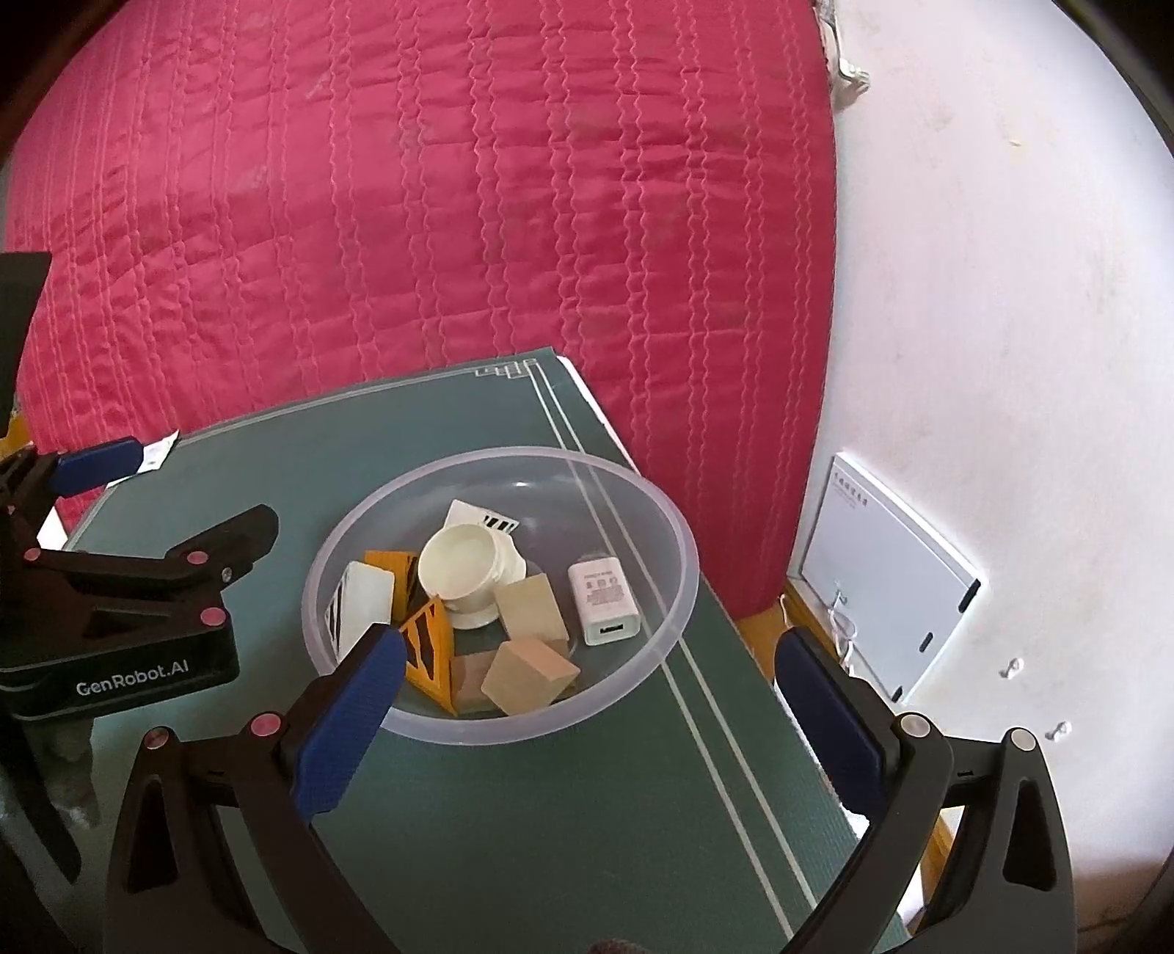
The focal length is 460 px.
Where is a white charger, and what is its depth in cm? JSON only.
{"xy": [606, 599], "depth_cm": 23.0}
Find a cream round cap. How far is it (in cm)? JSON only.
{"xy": [463, 562], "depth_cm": 24.0}
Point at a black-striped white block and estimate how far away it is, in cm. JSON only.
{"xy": [360, 599], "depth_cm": 21.3}
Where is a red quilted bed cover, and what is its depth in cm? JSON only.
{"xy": [441, 221], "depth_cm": 49.6}
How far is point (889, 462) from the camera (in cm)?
67.1
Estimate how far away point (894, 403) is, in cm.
62.7
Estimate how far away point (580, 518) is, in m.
0.320
